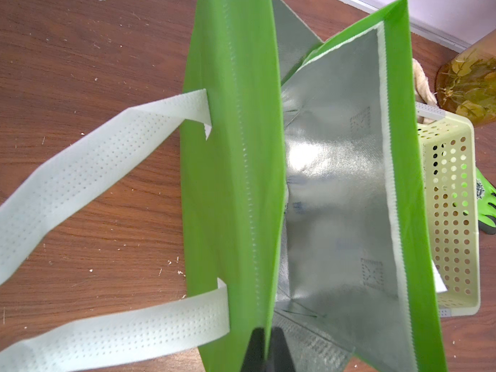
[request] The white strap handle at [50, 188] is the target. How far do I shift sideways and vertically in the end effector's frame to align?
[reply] left 8.5 centimetres and up 4.6 centimetres
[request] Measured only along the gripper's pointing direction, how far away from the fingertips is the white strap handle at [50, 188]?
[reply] 2.6 centimetres
